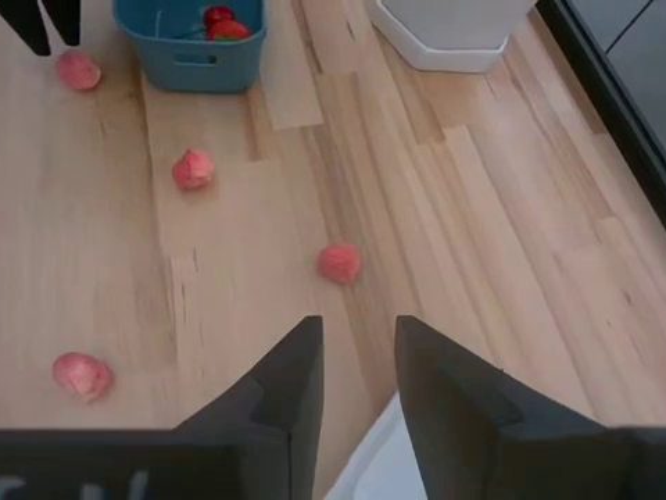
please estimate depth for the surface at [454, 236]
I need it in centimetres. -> 33.5 centimetres
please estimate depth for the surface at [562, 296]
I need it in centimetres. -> 32.9 centimetres
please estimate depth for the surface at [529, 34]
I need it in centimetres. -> 44.1 centimetres
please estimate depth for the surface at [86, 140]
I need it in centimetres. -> 32.4 centimetres
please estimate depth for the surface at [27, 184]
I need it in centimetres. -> 30.3 centimetres
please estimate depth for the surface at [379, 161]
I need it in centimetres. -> 35.3 centimetres
